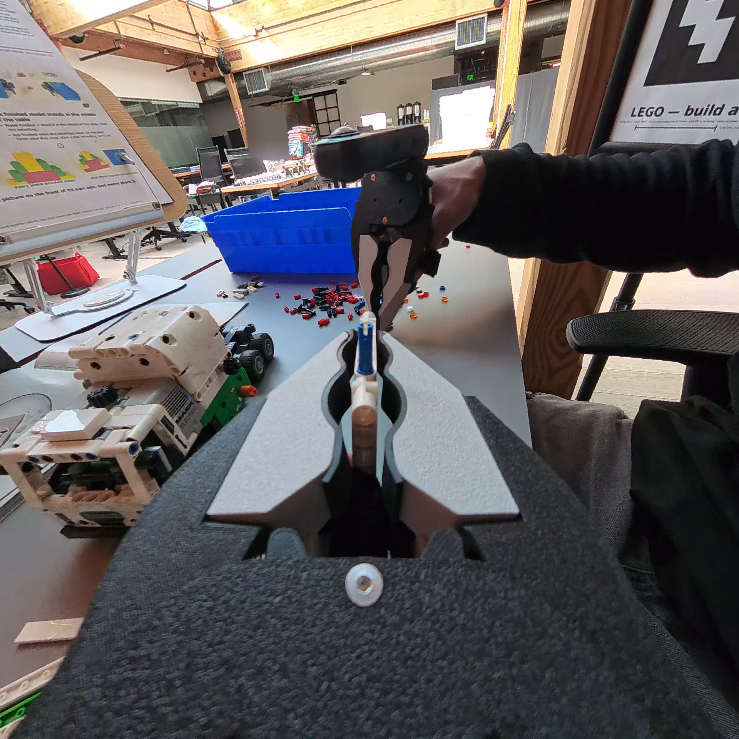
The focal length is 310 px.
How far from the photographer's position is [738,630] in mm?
188

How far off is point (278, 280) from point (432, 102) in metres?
5.177

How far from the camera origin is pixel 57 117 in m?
0.433

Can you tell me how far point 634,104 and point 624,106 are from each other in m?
0.014

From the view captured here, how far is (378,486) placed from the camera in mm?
111

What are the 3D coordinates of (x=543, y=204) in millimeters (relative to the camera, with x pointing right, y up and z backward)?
(178, 168, -316)

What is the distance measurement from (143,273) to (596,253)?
2.661ft

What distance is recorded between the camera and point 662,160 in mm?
302

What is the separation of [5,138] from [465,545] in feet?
2.185

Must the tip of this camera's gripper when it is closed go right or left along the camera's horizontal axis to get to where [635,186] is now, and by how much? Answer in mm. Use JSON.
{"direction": "right", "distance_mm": 260}

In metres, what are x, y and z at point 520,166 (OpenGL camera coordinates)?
(0.149, 0.200, -0.306)

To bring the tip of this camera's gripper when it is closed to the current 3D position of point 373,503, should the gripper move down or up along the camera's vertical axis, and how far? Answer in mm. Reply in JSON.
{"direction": "down", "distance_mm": 62}

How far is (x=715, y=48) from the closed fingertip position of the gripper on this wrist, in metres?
0.625

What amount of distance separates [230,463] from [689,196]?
0.446m

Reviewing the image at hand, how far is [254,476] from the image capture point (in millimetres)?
71

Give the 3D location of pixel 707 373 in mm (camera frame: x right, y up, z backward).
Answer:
(403, -5, -369)

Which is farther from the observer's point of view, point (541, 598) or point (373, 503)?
point (373, 503)

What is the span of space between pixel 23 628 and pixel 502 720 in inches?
9.41

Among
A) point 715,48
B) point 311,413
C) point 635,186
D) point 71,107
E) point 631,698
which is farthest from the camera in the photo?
point 71,107

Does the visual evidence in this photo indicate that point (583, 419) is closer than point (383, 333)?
No

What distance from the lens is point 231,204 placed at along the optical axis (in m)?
4.507

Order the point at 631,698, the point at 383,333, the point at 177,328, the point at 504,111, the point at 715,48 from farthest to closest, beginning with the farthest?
the point at 504,111
the point at 715,48
the point at 177,328
the point at 383,333
the point at 631,698

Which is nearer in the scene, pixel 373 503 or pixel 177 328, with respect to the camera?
pixel 373 503

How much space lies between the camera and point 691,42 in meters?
0.401

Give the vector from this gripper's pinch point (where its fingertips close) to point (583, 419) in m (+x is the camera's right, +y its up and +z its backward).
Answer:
(0.270, -0.077, -0.239)

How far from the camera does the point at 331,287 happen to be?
479 mm

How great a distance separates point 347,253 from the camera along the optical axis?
1.632 feet
